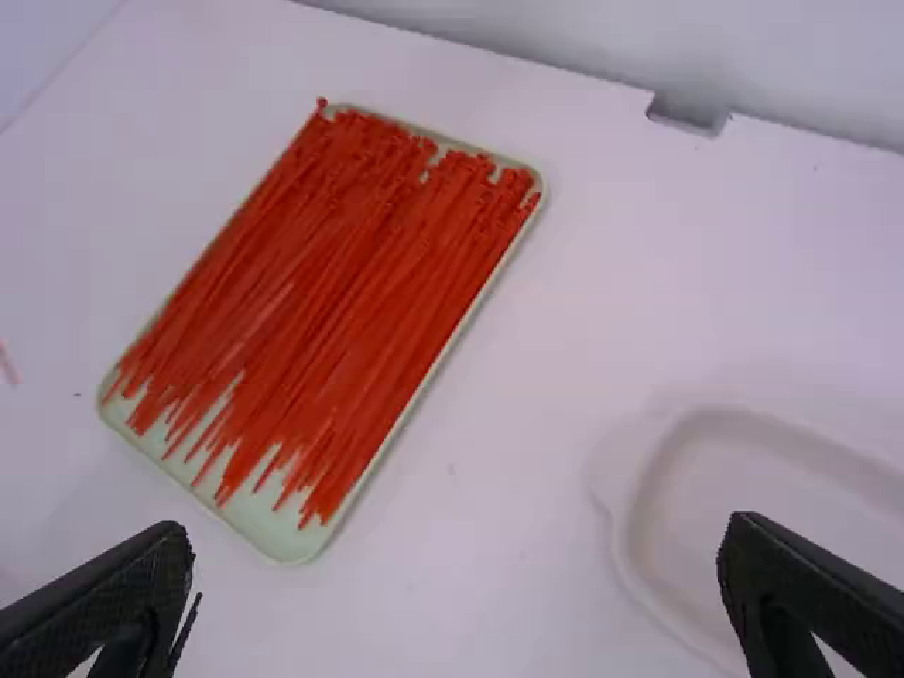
Which half of the photo should I crop off to keep the part of the tray at pixel (300, 543), right or left?
=> right
If a spotlight crossed the photo starting at the right edge, would it light the tray at pixel (300, 543) before or after lighting the centre?
=> after
